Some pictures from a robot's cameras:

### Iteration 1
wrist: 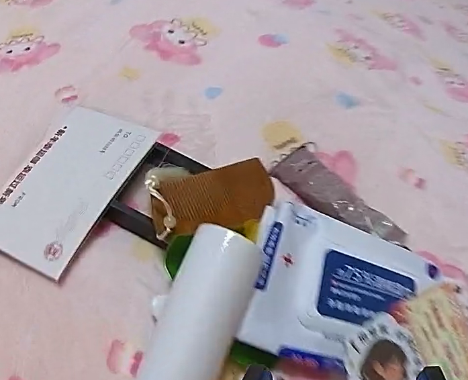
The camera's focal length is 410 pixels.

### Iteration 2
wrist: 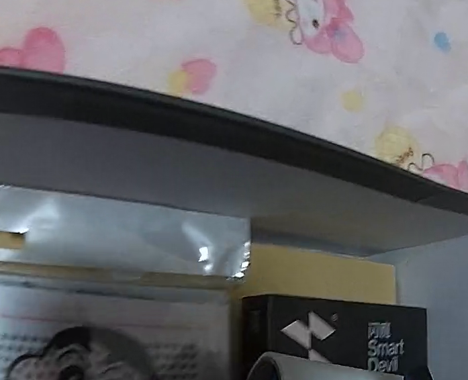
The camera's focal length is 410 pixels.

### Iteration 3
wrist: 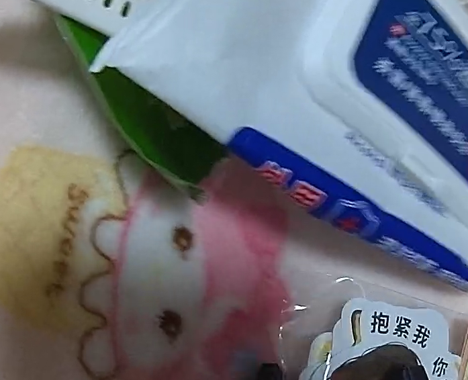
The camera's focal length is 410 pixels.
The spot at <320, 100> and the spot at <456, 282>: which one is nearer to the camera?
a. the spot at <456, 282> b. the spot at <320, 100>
b.
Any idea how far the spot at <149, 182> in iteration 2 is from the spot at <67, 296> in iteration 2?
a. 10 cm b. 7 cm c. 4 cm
c.
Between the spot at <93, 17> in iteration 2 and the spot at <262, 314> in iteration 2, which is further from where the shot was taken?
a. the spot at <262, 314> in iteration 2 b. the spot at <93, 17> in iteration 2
b.
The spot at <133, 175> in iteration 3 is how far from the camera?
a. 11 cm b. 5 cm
a.
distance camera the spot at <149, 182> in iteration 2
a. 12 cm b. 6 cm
a.
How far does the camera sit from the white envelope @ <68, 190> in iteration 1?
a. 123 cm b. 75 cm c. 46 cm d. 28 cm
d.
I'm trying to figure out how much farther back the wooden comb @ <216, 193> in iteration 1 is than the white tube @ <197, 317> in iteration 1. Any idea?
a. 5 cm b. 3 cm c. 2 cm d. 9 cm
d.
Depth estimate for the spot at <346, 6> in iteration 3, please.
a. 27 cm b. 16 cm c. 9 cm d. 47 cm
c.
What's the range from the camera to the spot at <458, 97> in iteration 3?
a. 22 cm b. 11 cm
b.
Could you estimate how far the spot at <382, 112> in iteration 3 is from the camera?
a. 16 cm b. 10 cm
b.
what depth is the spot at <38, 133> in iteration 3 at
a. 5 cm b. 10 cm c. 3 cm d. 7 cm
b.
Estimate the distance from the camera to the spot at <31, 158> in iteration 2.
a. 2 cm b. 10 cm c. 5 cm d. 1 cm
b.
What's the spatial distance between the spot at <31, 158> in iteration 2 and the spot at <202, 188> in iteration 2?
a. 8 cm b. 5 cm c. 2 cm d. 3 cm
b.
